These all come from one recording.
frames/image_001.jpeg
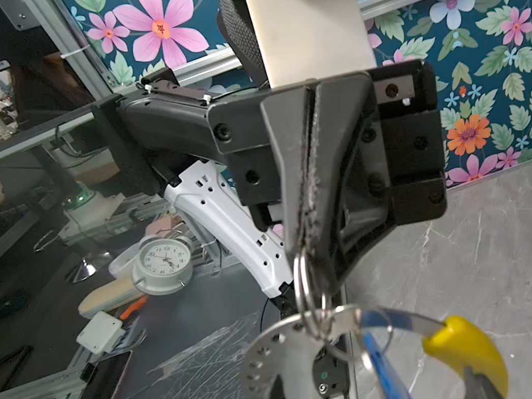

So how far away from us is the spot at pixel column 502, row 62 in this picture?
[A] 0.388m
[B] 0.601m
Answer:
[B]
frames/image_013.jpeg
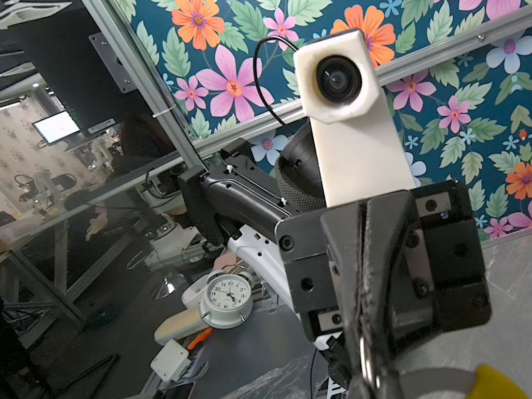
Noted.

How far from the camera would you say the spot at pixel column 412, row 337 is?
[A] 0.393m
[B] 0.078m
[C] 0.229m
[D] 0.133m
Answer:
[D]
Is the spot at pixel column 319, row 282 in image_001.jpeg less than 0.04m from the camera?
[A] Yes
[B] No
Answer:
[B]
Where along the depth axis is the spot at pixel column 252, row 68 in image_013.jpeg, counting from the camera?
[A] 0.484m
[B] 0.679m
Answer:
[B]
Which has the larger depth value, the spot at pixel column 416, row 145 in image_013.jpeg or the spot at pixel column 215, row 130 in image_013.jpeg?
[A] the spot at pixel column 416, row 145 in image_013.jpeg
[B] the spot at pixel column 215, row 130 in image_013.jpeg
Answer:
[B]
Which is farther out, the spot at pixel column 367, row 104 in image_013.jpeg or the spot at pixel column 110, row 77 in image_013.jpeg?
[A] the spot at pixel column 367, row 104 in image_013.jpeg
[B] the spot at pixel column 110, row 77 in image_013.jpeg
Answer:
[B]
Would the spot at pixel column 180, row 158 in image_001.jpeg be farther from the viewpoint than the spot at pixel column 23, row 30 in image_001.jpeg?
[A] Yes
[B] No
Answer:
[B]
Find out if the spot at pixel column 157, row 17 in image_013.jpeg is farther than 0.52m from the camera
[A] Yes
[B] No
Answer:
[A]
